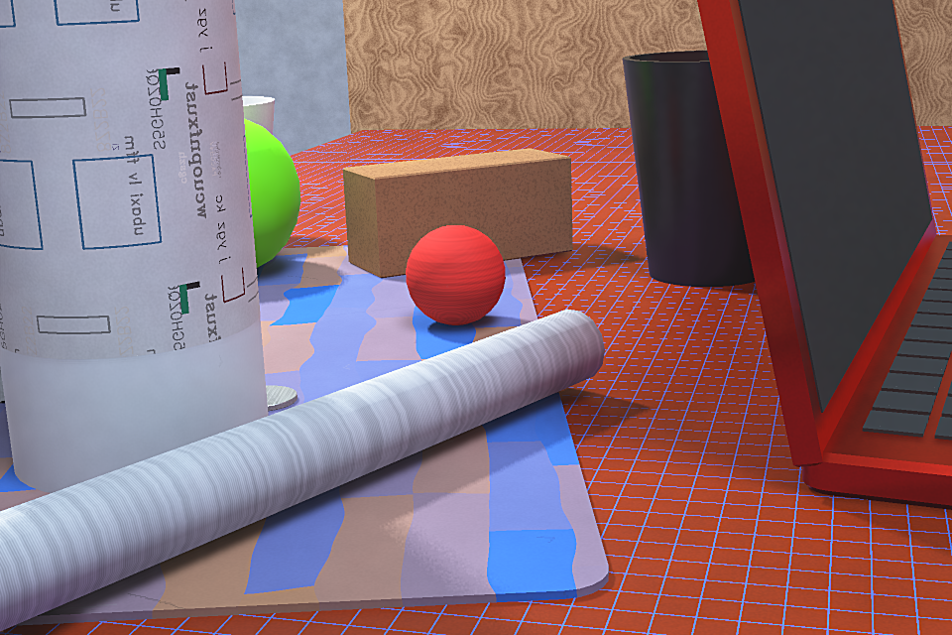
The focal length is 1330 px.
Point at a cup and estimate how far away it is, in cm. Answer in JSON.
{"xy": [684, 172], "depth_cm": 57.3}
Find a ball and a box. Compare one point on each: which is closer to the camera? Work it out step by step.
Ball: at (455, 275), depth ≈ 51.1 cm
Box: at (458, 193), depth ≈ 62.9 cm
Depths: 51.1 < 62.9
Closer to the camera: ball
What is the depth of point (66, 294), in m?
0.355
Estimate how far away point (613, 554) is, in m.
0.326
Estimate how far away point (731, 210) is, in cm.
57.6
